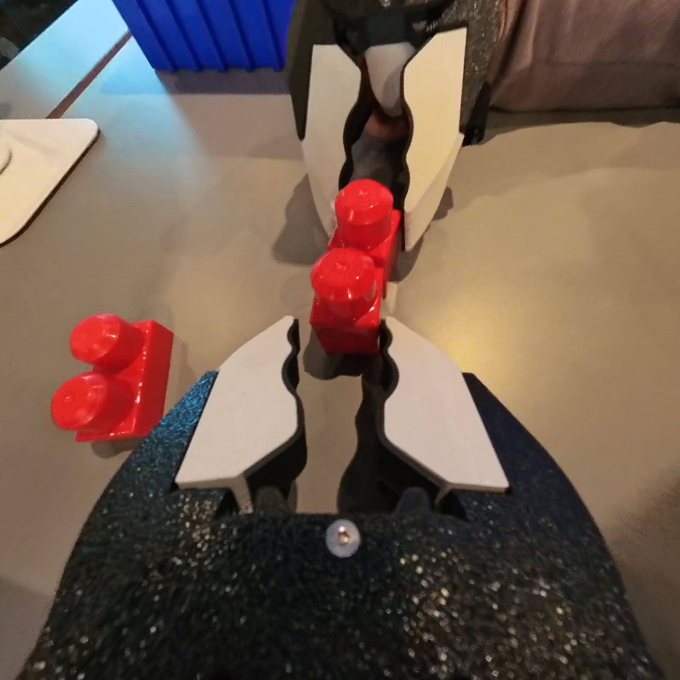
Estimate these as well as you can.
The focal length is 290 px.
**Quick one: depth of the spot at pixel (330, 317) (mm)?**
127 millimetres

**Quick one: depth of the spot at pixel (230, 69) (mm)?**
306 millimetres

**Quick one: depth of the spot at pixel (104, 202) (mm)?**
244 millimetres

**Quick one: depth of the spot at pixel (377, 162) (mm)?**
220 millimetres

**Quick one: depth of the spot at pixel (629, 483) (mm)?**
121 millimetres

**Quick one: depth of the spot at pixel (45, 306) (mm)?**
205 millimetres

